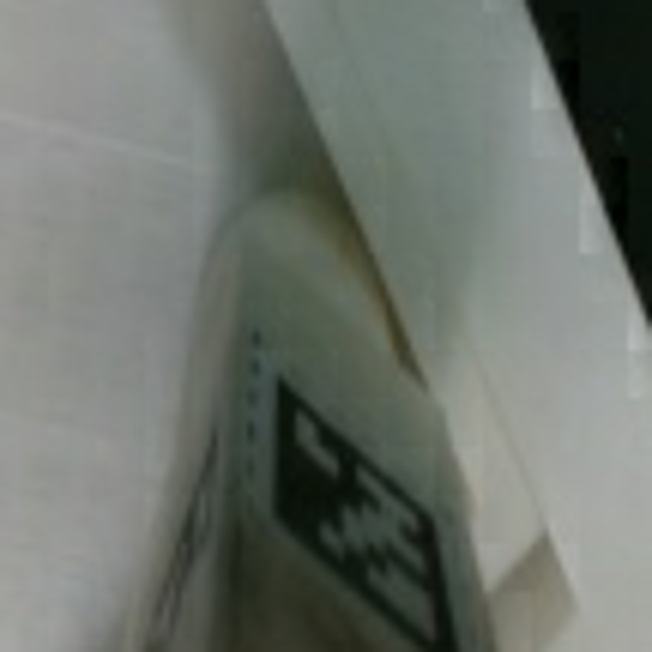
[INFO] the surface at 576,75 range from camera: 15.2 cm.
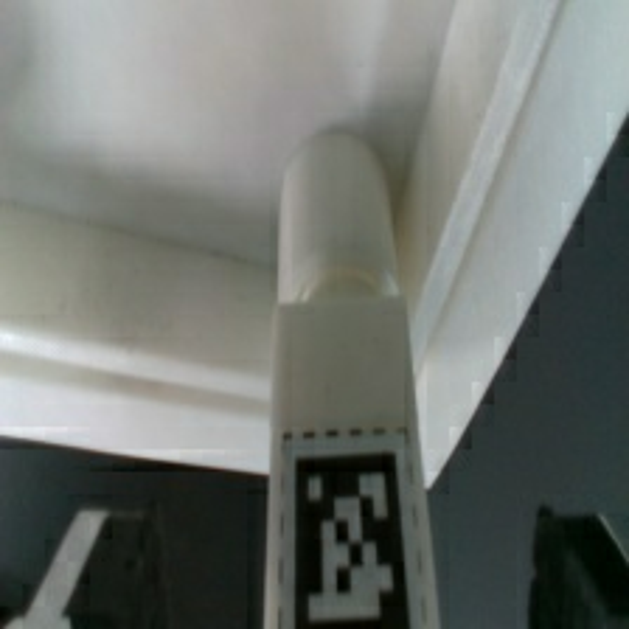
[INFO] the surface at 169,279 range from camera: 13.1 cm.
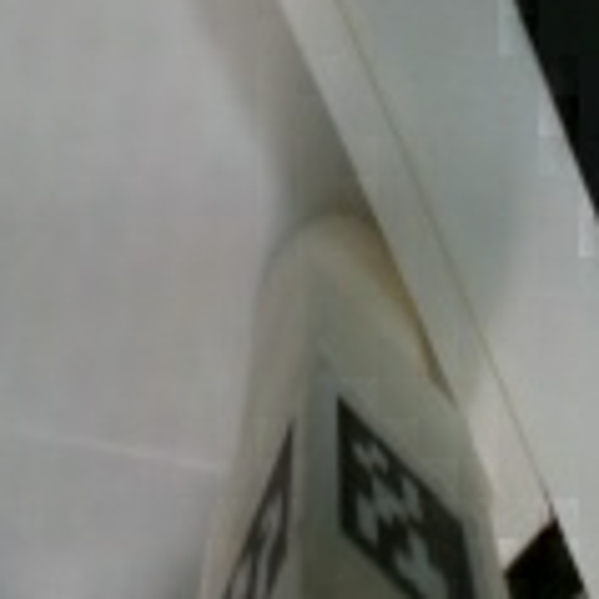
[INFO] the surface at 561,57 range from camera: 14.8 cm.
